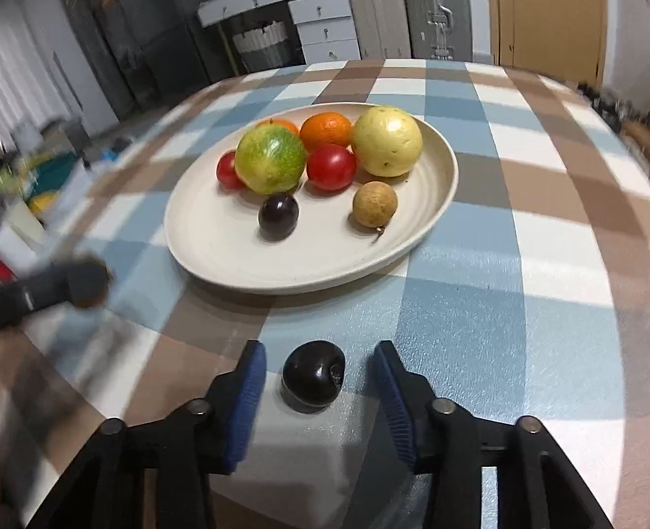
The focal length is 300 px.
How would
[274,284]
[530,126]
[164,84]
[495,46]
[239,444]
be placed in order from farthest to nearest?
1. [164,84]
2. [495,46]
3. [530,126]
4. [274,284]
5. [239,444]

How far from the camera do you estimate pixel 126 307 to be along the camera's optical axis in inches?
7.52

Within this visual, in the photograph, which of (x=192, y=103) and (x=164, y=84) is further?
(x=164, y=84)

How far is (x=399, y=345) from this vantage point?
139 mm

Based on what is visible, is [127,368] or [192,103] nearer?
[127,368]

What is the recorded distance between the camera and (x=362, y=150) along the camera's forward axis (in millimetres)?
187

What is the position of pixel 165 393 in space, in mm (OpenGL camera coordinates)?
(-91, -73, -144)

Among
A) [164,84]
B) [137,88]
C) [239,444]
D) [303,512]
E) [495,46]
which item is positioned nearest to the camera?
[239,444]

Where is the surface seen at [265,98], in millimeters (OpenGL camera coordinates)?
(-87, 250, -402)

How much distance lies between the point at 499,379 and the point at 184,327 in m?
0.178

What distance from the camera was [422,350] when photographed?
0.444 feet

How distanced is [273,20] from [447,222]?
2239 millimetres

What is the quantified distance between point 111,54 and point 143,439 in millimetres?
3521

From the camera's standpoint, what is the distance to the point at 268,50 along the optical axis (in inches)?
66.44

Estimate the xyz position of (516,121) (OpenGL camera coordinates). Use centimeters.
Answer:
(21.2, 16.0, -25.9)

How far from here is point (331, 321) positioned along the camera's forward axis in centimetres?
15.4

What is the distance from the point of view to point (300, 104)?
35.4 cm

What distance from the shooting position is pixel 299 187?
222 millimetres

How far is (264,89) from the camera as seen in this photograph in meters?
0.444

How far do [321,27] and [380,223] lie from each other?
2.010 metres

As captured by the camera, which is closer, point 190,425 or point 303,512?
point 190,425

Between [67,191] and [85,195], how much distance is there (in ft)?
1.394
